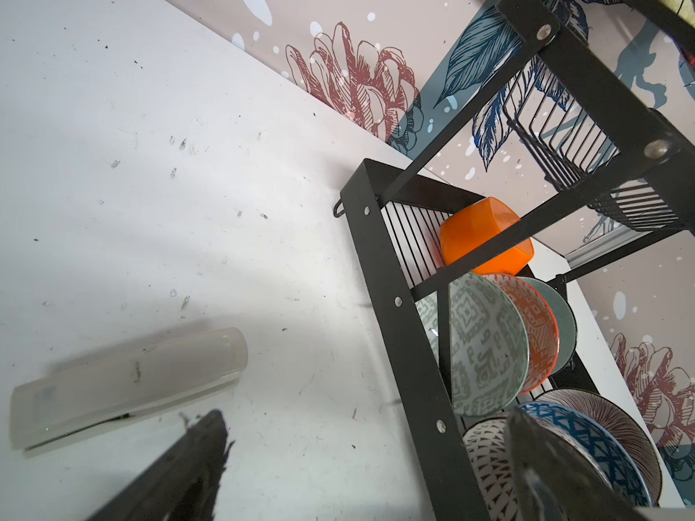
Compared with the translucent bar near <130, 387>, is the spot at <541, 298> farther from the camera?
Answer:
yes
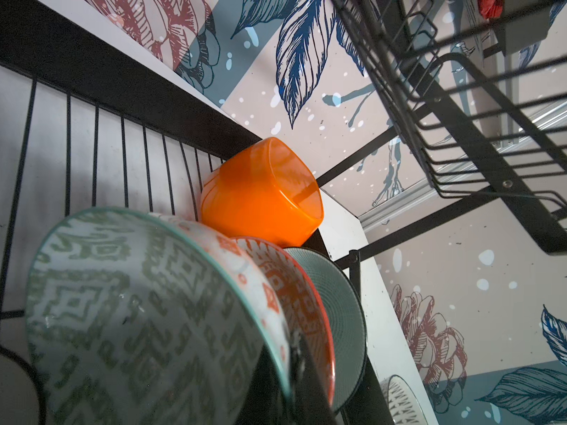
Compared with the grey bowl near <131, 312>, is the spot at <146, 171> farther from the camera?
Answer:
yes
